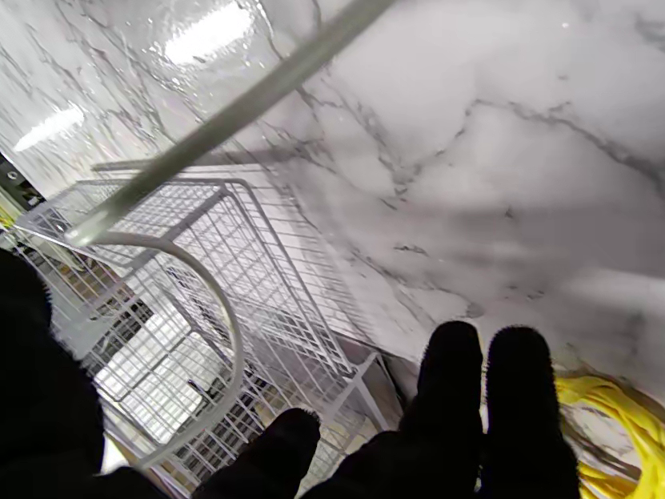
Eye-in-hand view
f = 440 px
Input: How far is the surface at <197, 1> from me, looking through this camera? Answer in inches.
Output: 7.7in
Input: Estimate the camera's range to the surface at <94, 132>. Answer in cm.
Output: 39.1cm
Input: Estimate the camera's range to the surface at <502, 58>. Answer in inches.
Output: 5.3in
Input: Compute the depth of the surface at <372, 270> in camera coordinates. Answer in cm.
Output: 26.5cm
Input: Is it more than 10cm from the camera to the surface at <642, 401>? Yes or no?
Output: yes
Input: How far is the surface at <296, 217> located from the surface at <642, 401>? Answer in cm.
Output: 19.9cm
